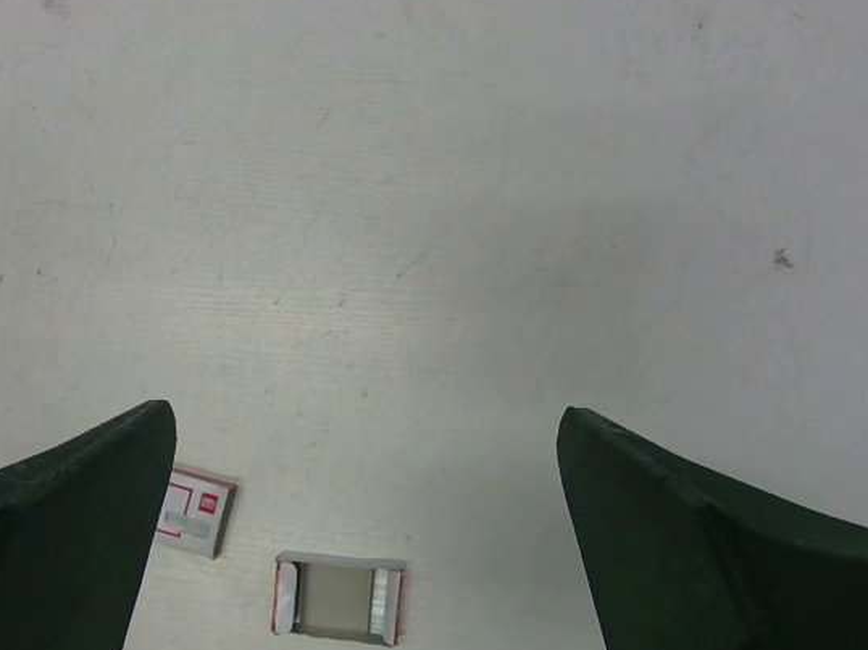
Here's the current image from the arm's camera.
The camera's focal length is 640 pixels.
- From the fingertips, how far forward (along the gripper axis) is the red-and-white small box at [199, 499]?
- 71 millimeters
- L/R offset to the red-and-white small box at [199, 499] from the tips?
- left: 93 millimeters
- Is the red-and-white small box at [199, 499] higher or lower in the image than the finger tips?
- lower
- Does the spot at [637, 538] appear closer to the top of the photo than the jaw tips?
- no
